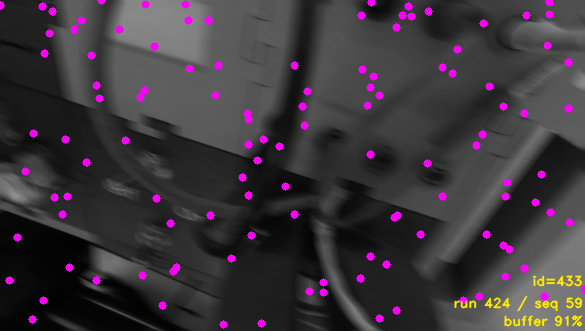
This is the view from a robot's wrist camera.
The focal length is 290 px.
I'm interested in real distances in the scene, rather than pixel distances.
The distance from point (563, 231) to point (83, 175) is 0.247 meters.
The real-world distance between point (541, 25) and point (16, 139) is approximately 0.245 meters.
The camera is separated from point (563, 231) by 0.122 meters.
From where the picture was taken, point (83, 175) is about 0.176 meters away.
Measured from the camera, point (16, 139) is 0.170 meters away.
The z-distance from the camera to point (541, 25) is 0.077 meters.
